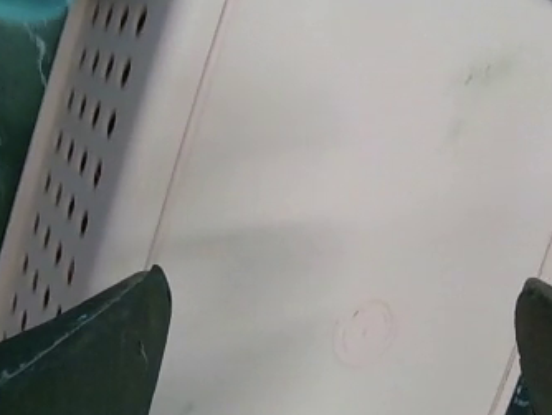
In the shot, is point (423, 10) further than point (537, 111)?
No

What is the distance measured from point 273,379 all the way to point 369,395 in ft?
0.140

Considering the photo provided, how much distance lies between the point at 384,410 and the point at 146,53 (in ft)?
0.495

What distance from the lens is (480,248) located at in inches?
9.35

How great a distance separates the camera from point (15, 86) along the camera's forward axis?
0.232 metres

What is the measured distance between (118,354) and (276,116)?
8.7 centimetres

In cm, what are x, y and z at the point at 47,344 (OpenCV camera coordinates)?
(-3.5, 2.1, 10.3)

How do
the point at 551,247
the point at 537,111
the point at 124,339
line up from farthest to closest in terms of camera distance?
the point at 551,247
the point at 537,111
the point at 124,339

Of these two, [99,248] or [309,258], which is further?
[309,258]

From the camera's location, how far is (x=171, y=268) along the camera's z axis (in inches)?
7.20

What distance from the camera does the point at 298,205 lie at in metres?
0.196

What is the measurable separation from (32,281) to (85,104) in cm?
6.1

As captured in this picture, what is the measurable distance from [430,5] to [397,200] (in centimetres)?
6.3

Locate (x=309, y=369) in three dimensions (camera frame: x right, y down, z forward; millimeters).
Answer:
(12, 54, 215)

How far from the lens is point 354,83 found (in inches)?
7.59

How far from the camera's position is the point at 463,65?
0.688ft

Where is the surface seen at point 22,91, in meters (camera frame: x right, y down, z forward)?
(-0.087, -0.040, 0.234)

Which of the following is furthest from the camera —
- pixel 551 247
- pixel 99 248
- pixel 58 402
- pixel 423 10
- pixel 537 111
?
pixel 551 247

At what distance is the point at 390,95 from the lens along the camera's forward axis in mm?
200

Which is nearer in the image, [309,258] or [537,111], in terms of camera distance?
[309,258]

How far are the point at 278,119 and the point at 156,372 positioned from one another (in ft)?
0.255

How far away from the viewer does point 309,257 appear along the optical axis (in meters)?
0.203

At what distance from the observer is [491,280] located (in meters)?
0.246
